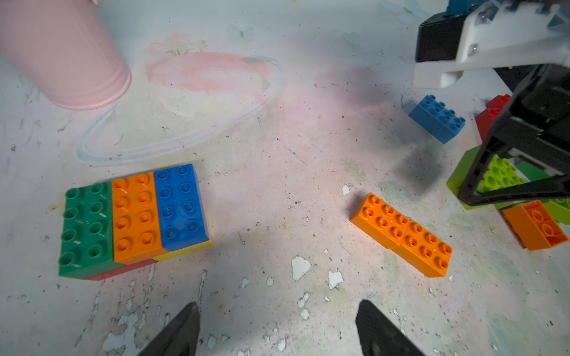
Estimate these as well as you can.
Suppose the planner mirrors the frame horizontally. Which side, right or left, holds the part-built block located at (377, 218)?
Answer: left
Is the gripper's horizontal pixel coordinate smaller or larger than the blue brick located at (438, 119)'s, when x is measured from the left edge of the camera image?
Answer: smaller
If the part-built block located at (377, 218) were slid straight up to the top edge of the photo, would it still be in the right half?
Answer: yes
